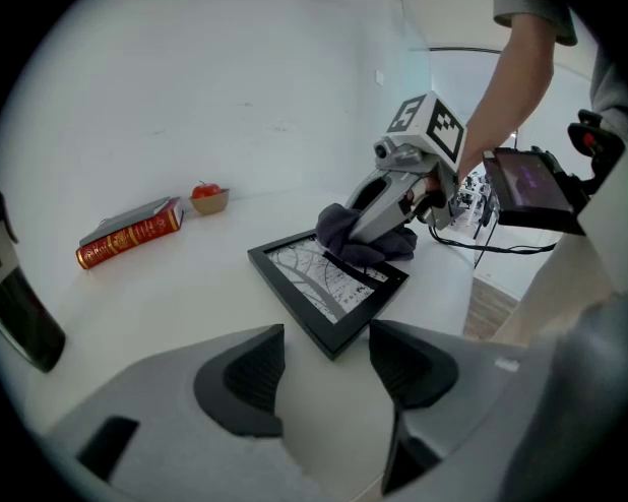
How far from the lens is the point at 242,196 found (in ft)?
1.626

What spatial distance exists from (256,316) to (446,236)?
36.5cm

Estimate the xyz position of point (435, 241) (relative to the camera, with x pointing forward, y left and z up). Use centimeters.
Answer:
(24.1, -22.7, 1.8)

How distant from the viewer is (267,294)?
5.75 inches

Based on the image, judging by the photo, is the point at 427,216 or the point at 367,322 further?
the point at 427,216

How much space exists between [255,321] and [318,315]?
5.4cm

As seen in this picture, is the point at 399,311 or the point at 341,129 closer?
the point at 399,311

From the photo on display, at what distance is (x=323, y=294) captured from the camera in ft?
0.459

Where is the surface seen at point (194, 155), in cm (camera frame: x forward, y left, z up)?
(34.5, 35.2, 27.8)

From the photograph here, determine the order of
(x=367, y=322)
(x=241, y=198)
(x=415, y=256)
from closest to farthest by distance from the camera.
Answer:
(x=367, y=322) → (x=415, y=256) → (x=241, y=198)

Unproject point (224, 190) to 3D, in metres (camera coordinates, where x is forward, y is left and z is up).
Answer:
(0.394, 0.261, 0.175)

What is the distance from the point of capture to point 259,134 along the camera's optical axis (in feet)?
1.415

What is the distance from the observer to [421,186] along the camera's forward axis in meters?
0.134

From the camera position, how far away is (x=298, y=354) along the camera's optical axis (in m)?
0.097

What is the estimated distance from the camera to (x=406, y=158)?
13.4 centimetres

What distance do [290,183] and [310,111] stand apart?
0.310 meters

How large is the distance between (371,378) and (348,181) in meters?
0.843

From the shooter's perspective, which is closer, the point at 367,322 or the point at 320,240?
the point at 367,322

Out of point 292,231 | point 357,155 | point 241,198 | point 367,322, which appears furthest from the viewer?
point 357,155

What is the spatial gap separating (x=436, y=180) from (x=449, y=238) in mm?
202

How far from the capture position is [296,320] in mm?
120

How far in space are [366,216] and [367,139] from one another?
0.851 metres

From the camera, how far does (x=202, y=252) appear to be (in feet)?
0.683
